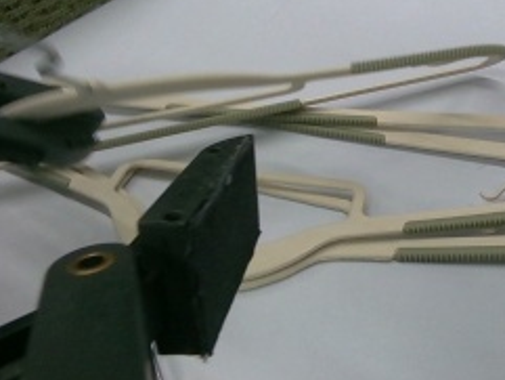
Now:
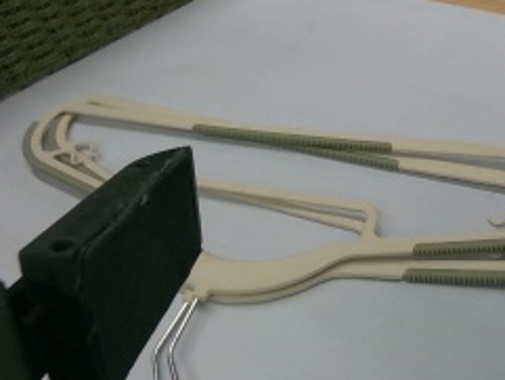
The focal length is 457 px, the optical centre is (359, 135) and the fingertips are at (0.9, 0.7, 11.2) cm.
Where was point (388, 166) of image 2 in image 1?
[374, 141]
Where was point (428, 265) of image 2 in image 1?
[419, 244]
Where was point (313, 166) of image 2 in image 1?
[295, 144]
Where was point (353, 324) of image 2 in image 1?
[343, 308]
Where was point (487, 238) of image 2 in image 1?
[479, 213]
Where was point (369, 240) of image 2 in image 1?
[357, 220]
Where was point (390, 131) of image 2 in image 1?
[376, 103]
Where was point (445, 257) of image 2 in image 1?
[436, 234]
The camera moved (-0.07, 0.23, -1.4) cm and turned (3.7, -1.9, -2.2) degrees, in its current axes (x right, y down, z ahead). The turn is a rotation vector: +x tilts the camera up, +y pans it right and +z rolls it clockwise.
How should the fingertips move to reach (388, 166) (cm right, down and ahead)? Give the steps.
In image 1: (374, 141)
Lens distortion: small
Corrected for the turn = (374, 141) rotated by (-3.7, 1.9, 2.2) degrees = (388, 171)
Parallax in y = 171 - 166 = 5 px, too small to triangulate
Depth: about 29.4 cm
Right of the camera = (x - centre x) * depth / focal length = (388 - 359) * 29.4 / 457 = 1.9 cm
Down from the camera = (y - centre y) * depth / focal length = (166 - 135) * 29.4 / 457 = 2.0 cm
From the fingertips = (right, down, depth) - fingertips = (1.9, 2.0, 29.4) - (0.9, 0.7, 11.2) = (1.0, 1.3, 18.2) cm
If I closed now, would that point be between the fingertips? no
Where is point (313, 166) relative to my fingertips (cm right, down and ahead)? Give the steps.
In image 1: (295, 144)
Lens distortion: small
Corrected for the turn = (295, 144) rotated by (-3.7, 1.9, 2.2) degrees = (309, 171)
Parallax in y = 171 - 166 = 5 px, too small to triangulate
Depth: about 30.2 cm
Right of the camera = (x - centre x) * depth / focal length = (313 - 359) * 30.2 / 457 = -3.0 cm
Down from the camera = (y - centre y) * depth / focal length = (166 - 135) * 30.2 / 457 = 2.0 cm
From the fingertips = (right, down, depth) - fingertips = (-3.0, 2.0, 30.2) - (0.9, 0.7, 11.2) = (-3.9, 1.3, 19.0) cm
If I closed now, would that point be between the fingertips? no
